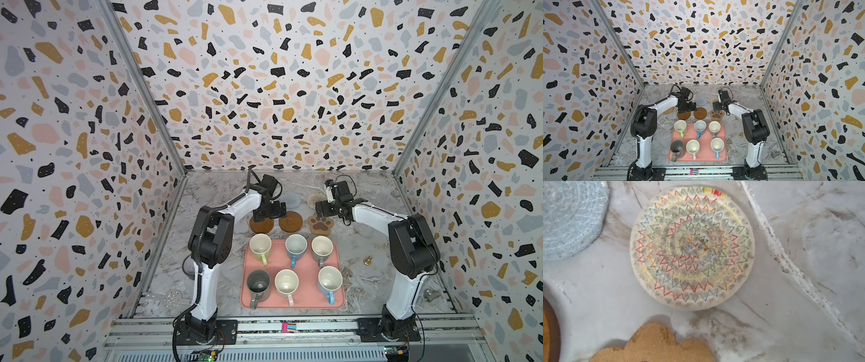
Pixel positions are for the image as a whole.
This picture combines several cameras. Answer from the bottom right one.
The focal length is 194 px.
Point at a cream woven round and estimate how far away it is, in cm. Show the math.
Location: (691, 247)
Endpoints: (688, 185), (696, 310)
Size in the image = sqrt((696 - 688)^2 + (310 - 185)^2) = 125 px
Real size ≈ 10.6 cm
Depth = focal length * real size / size in the image = 194 * 10.6 / 125 = 16.5 cm
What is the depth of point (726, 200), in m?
0.17
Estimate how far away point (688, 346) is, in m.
0.15
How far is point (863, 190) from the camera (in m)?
0.18
